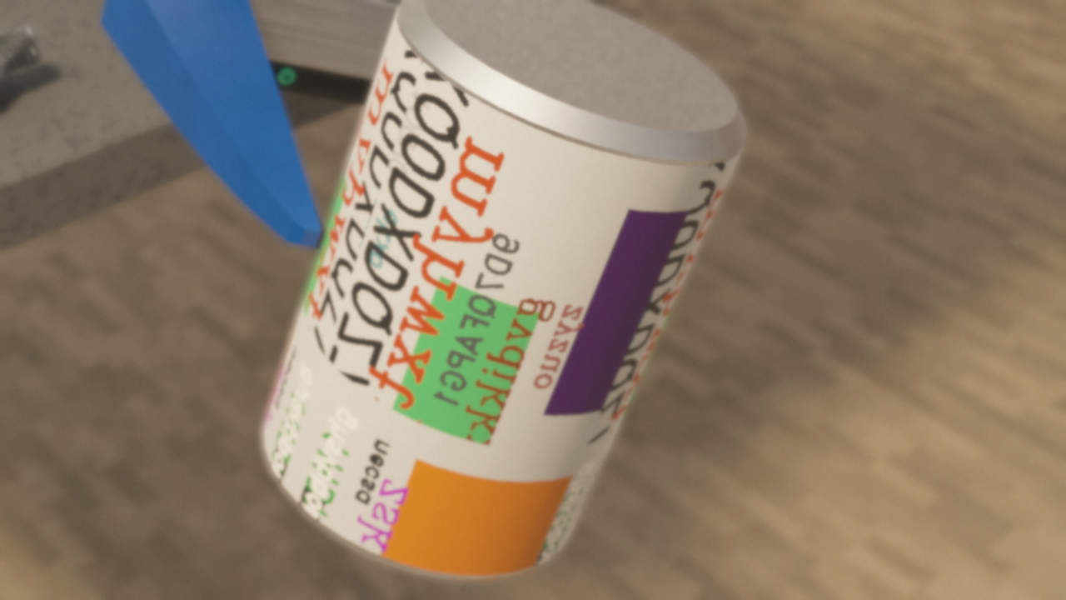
Prompt: Give me the range from the camera to the can located at 495,279. Use a full sentence.
Response: In camera coordinates, the can located at 495,279 has a depth of 30.2 cm.

Prompt: Would the point at 629,276 be more than 60 cm from the camera in this shot? Answer yes or no.
Response: No.

Prompt: What's the depth of the point at 282,475 in this frame? Use a full sentence.
Response: The camera is separated from the point at 282,475 by 34.2 cm.

